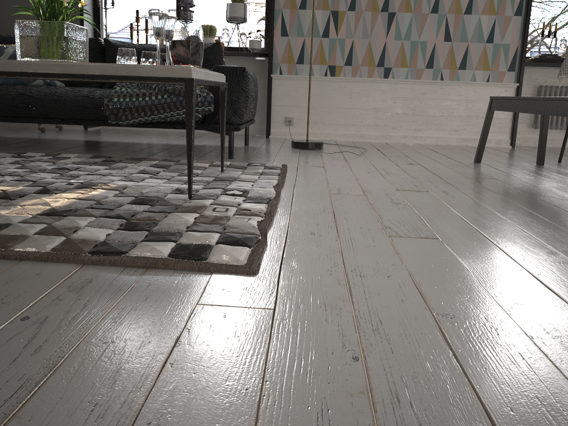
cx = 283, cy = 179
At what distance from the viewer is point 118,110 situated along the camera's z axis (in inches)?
117

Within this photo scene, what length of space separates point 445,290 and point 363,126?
368 centimetres

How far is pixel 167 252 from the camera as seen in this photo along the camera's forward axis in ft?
4.02

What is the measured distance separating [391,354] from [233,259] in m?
0.50

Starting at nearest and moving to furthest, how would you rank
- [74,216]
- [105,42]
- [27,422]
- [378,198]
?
[27,422] → [74,216] → [378,198] → [105,42]

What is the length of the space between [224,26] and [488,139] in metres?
32.3

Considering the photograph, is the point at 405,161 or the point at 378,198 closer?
the point at 378,198

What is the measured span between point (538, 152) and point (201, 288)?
3021 millimetres

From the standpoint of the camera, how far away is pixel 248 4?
112 ft

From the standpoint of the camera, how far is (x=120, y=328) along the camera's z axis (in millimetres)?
873

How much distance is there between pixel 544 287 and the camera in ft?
3.80

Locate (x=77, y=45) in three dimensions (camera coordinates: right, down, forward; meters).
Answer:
(-0.90, -0.58, 2.13)

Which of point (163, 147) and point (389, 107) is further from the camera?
point (389, 107)

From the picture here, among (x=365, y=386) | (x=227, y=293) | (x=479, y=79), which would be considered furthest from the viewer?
(x=479, y=79)

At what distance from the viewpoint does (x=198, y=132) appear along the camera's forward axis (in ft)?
16.5

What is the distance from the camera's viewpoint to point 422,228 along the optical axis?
164 cm

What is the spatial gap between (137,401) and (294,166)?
7.49 feet

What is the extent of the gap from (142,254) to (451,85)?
400cm

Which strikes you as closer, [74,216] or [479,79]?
[74,216]

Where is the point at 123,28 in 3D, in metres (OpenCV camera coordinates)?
(-11.41, -10.80, 34.98)

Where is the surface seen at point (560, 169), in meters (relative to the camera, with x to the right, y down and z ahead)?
(1.82, -0.07, 3.23)

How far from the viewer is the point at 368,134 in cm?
468

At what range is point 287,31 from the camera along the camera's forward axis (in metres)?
4.57
